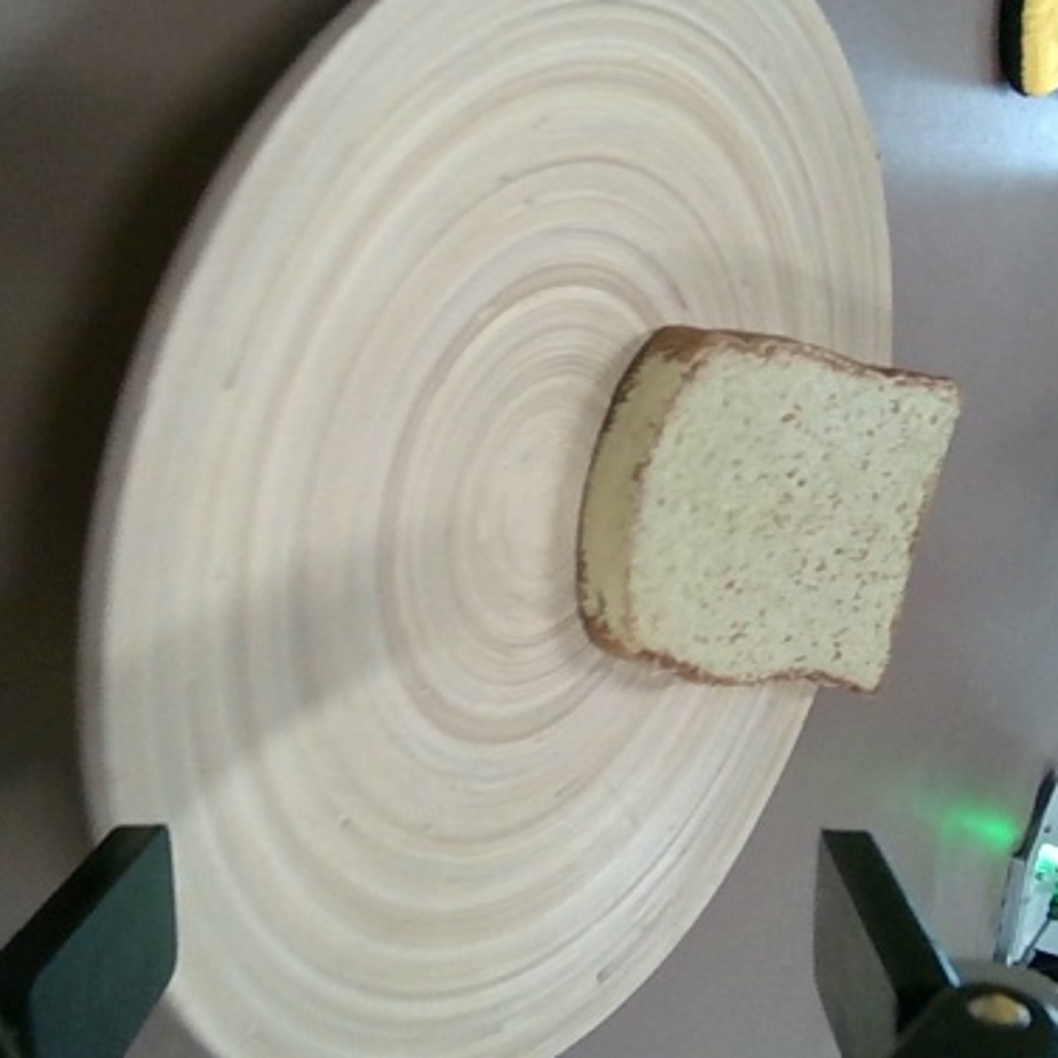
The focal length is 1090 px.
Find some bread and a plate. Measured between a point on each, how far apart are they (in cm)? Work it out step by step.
Bread: at (766, 516), depth ~ 33.6 cm
Plate: at (358, 640), depth ~ 24.4 cm
Gap in the image plane ~ 11.1 cm
Depth gap = 33.6 - 24.4 = 9.2 cm
Total distance = sqrt(gap in the image plane**2 + depth gap**2) = sqrt(11.1**2 + 9.2**2) = 14.4 cm
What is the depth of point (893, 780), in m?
0.679
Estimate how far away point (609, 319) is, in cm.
29.8
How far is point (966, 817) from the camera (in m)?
0.870
